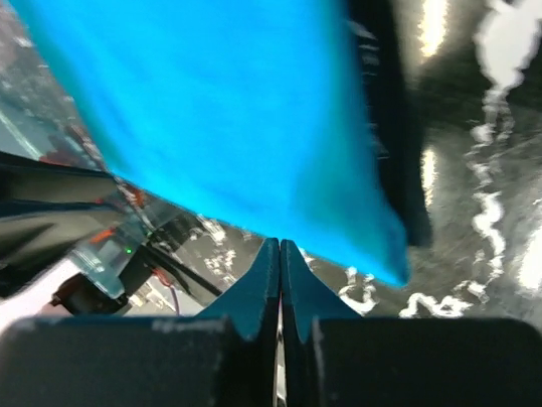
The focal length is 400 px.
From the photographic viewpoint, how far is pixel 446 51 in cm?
8.7

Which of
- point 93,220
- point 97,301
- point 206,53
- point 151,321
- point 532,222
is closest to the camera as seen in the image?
point 151,321

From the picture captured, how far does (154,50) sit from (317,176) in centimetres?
7.8

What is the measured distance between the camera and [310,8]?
9.3 cm

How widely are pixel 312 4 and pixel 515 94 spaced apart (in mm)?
50

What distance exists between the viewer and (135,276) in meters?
0.613

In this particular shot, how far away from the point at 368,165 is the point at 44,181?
0.202 metres

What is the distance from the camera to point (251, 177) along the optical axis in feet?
0.553

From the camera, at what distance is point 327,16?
0.301 feet

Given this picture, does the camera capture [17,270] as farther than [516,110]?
Yes

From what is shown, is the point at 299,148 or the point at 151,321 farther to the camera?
the point at 299,148

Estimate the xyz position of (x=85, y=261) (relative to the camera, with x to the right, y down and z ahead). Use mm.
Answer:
(-194, 61, 420)

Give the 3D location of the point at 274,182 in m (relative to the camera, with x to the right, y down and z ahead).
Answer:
(0.001, -0.008, 0.160)

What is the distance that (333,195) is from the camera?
14.0 cm

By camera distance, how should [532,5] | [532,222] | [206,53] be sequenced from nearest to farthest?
[532,5] < [532,222] < [206,53]

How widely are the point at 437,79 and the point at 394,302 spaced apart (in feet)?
0.432

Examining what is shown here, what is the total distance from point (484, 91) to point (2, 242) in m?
0.241

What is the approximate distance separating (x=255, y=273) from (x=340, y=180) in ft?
0.152

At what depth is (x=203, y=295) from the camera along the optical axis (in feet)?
1.850

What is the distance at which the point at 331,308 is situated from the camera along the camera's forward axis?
82 millimetres

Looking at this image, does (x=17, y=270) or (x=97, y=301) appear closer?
(x=17, y=270)

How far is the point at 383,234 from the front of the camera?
140 millimetres

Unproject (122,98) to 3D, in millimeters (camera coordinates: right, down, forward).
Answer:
(-74, -52, 196)
